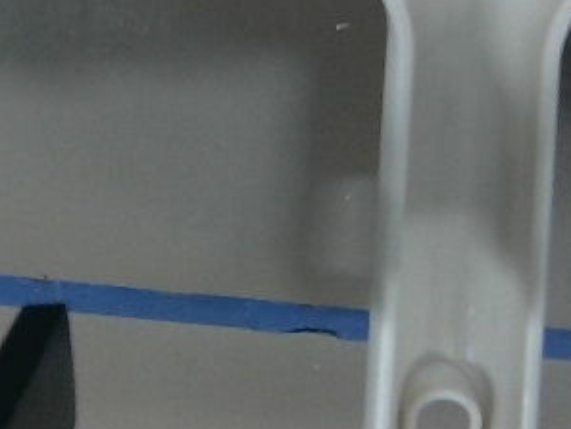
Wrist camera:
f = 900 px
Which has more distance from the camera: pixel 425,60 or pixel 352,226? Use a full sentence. In terms of distance to the camera, between pixel 352,226 and pixel 425,60 the larger belongs to pixel 352,226.
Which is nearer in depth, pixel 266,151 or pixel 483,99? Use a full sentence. Comparing pixel 266,151 with pixel 483,99, the nearer to the camera is pixel 483,99.
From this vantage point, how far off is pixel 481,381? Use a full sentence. The depth of pixel 481,381 is 8.5 in.
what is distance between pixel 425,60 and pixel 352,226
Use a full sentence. As the crow flies, pixel 425,60 to pixel 352,226 is 3.0 in.
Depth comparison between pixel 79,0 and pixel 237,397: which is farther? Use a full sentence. Comparing how far pixel 79,0 and pixel 237,397 are from the camera, the farther is pixel 237,397.
